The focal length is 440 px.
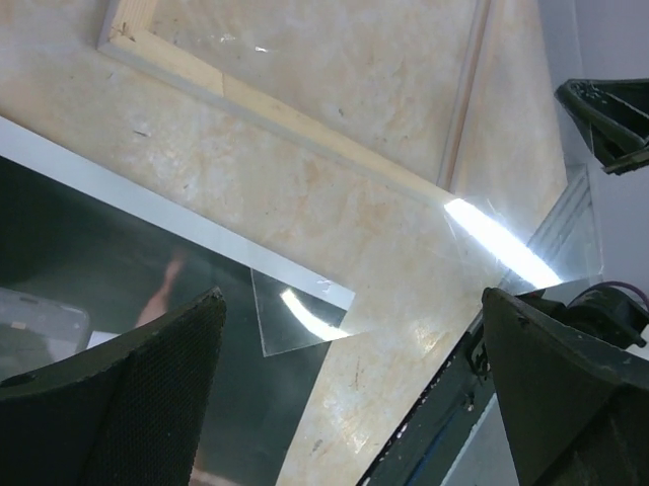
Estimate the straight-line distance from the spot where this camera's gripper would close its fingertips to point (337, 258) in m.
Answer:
0.22

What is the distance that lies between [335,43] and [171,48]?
5.46 inches

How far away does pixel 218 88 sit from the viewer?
28.2cm

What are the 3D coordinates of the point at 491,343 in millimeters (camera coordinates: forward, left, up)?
(135, -53, -32)

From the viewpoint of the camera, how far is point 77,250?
0.794 ft

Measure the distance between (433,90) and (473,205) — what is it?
5.56 inches

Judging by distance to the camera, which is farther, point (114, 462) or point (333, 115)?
point (333, 115)

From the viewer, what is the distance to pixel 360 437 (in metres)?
0.41

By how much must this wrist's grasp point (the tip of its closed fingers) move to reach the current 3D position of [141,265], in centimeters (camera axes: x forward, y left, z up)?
(11.5, 11.7, 0.6)

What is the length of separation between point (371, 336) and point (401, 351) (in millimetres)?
50

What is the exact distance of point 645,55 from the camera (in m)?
0.54

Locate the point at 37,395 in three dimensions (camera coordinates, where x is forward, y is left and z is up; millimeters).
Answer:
(63, 40, -21)

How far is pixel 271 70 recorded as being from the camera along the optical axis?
308 millimetres

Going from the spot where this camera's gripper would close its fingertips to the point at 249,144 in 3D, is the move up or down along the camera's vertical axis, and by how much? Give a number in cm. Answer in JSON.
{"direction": "up", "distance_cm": 8.7}

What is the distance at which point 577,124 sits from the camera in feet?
1.22

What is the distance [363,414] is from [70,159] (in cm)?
31.8

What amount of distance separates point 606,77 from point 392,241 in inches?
17.47

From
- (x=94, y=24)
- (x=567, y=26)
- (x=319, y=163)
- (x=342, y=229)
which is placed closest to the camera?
(x=94, y=24)

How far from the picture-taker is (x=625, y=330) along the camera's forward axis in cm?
43.0

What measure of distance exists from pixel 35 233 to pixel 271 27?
0.20 meters

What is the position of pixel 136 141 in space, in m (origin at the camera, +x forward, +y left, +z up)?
(0.258, 0.107, 0.058)

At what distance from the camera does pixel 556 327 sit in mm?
103

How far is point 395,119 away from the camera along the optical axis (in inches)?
15.52

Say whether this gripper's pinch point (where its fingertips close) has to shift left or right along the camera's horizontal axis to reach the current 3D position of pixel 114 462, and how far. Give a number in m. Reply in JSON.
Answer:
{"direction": "left", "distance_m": 0.048}

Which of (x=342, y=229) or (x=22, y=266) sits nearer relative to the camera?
(x=22, y=266)

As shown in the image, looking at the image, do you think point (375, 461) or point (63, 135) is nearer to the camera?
point (63, 135)

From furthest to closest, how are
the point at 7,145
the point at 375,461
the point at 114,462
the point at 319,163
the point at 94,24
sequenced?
the point at 375,461
the point at 319,163
the point at 94,24
the point at 7,145
the point at 114,462
